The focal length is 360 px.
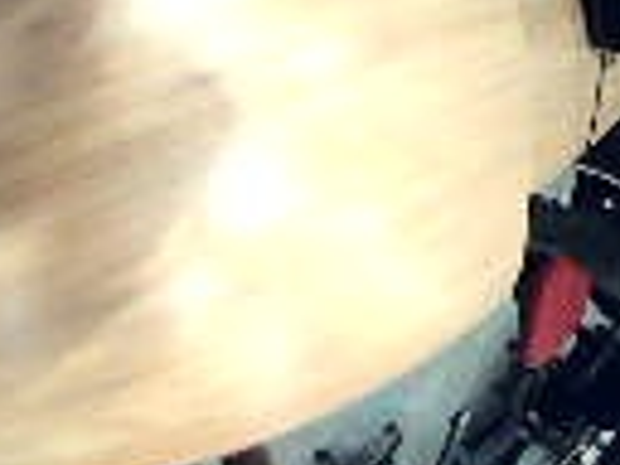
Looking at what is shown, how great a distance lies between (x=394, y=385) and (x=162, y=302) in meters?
1.71

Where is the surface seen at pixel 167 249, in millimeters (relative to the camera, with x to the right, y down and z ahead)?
(-53, 8, 134)

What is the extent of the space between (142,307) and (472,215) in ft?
0.59

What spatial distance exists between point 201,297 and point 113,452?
0.11 m

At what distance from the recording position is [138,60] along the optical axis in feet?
0.33

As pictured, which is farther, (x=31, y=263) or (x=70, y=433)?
(x=70, y=433)

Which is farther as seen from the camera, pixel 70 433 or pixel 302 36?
pixel 70 433

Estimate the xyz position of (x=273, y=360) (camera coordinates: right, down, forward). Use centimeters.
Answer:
(-1.5, 6.3, 18.5)

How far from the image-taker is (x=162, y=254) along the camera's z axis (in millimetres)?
134

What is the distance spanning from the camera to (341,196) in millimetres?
164

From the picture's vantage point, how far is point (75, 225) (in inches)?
4.46

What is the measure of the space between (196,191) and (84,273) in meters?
0.05

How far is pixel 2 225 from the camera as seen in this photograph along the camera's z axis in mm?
100

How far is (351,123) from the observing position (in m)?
0.15

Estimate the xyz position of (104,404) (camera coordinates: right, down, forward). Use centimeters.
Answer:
(-8.8, 8.8, 15.2)

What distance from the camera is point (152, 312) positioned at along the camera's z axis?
5.62 inches

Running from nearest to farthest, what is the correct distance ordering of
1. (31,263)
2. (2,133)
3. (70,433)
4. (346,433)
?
(2,133) → (31,263) → (70,433) → (346,433)

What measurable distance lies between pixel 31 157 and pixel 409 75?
0.16 meters

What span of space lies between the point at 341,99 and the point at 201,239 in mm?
80

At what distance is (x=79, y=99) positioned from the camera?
0.319 feet

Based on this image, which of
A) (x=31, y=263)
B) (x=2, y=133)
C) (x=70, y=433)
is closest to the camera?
(x=2, y=133)

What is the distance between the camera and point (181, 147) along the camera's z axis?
12.1 cm

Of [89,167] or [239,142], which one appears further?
[239,142]
